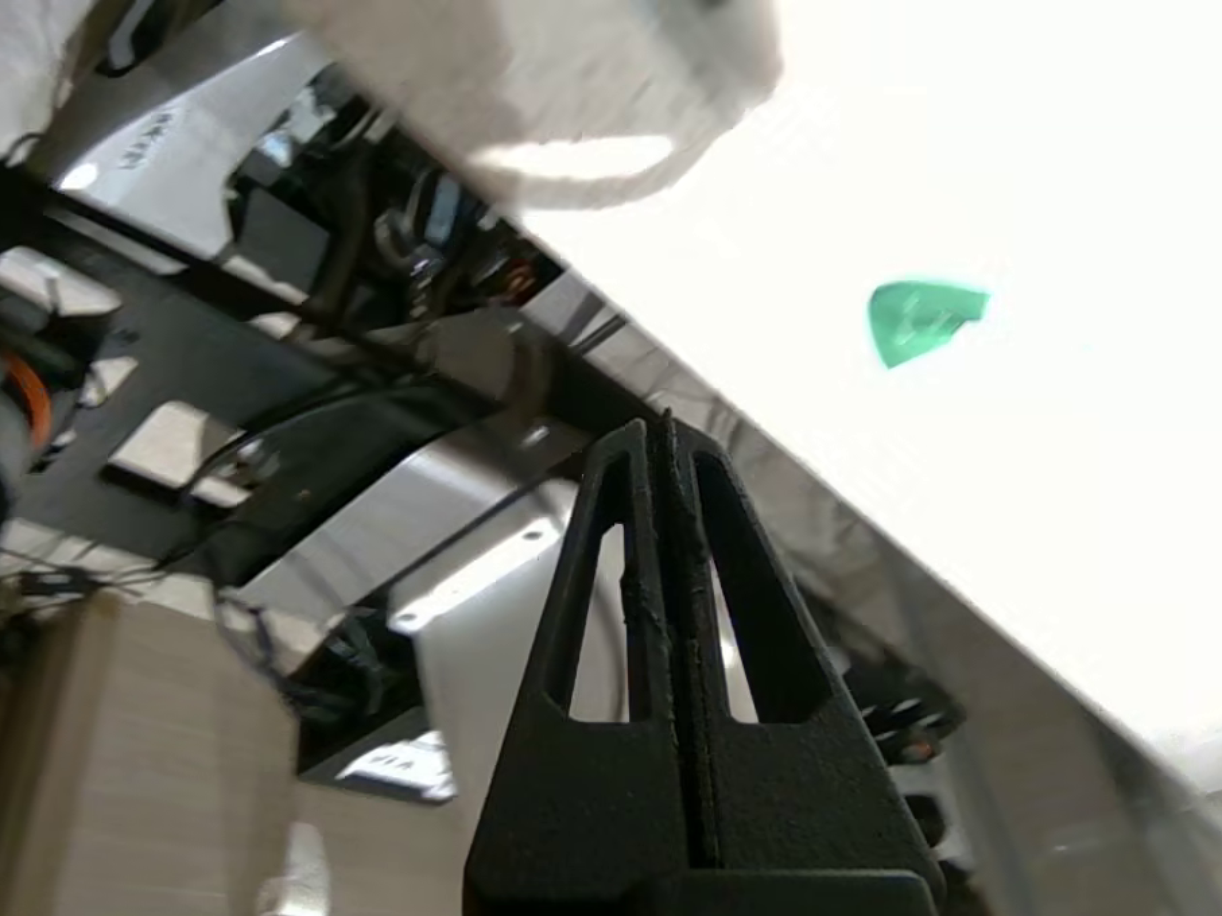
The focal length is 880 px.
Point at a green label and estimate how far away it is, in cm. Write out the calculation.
Position in the image: (920, 318)
Endpoints: (870, 334), (973, 288)
Size in pixels = √((973 - 870)² + (334 - 288)²) = 113 px
True size ≈ 2.8 cm
Distance from the camera = focal length × true size / size in pixels = 880 × 2.8 / 113 = 21.8 cm
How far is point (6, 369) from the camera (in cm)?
27.3
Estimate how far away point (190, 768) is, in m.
1.818
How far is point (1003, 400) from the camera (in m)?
0.264
